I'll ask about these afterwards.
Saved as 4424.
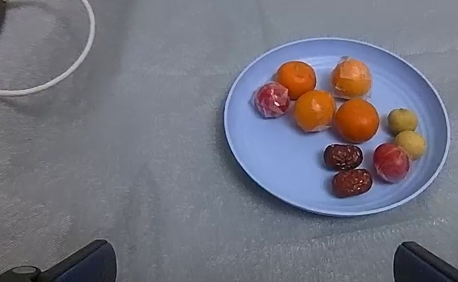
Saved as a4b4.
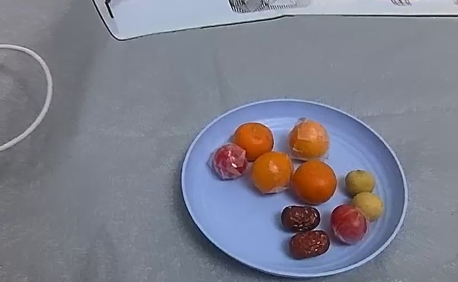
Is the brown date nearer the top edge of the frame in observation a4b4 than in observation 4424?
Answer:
No.
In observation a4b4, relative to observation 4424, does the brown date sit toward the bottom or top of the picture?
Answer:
Bottom.
